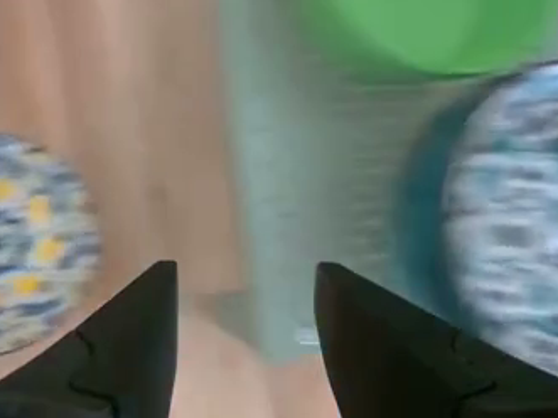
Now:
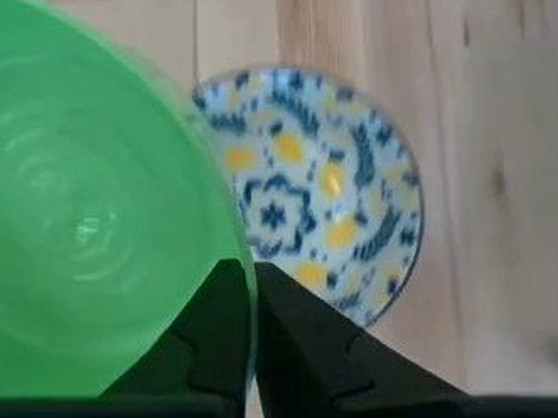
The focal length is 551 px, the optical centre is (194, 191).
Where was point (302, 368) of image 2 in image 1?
on the gripper
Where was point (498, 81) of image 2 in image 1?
[154, 124]
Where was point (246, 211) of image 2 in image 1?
out of view
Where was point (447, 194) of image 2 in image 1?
[126, 210]
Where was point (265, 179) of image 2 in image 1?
out of view
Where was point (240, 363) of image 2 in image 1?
on the gripper
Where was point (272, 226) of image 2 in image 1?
out of view
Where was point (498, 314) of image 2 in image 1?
hidden
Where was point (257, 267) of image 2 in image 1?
on the gripper
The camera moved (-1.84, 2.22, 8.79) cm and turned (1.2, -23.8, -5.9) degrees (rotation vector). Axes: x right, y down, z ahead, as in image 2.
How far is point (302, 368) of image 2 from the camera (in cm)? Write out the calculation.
Match in image 1: it moves with the camera, so can't triangulate
Depth by eye ≈ 6.9 cm
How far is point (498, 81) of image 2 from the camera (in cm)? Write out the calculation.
Match in image 1: (154, 124)
Lens distortion: small
With the camera's turn undone = (154, 124) rotated by (-1.2, 23.8, 5.9) degrees = (397, 141)
Disparity in x = 397 - 498 = -101 px
Pixels from centre = 397 - 194 = 203 px
Depth = (focal length · move right - pixels from centre · move ahead) / disparity = (551 · (-1.84) - 203 · 8.79) / (-101) = (-1013.84 - 1784.37) / (-101) = -2798.21 / (-101) = 27.7 cm
